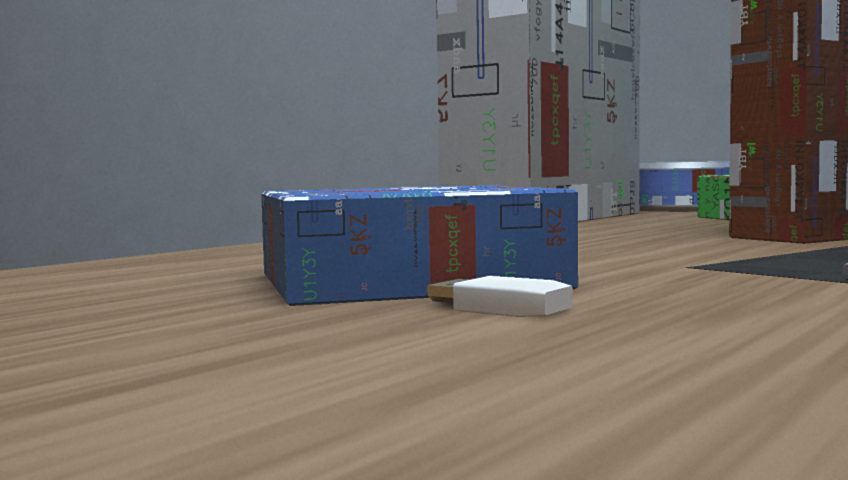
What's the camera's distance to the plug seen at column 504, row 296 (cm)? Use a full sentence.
From the viewpoint of this photo, the plug seen at column 504, row 296 is 21.3 cm away.
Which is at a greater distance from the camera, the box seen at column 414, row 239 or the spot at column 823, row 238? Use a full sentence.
Measured from the camera, the farther of the box seen at column 414, row 239 and the spot at column 823, row 238 is the spot at column 823, row 238.
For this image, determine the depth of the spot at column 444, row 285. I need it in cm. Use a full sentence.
The spot at column 444, row 285 has a depth from the camera of 22.7 cm.
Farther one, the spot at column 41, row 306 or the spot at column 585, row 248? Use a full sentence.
Comparing how far the spot at column 41, row 306 and the spot at column 585, row 248 are from the camera, the farther is the spot at column 585, row 248.
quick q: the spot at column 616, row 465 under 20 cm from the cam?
yes
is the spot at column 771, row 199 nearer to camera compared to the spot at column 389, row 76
yes
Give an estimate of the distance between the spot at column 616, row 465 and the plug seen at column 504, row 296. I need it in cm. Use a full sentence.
The segment joining the spot at column 616, row 465 and the plug seen at column 504, row 296 has a length of 10.7 cm.
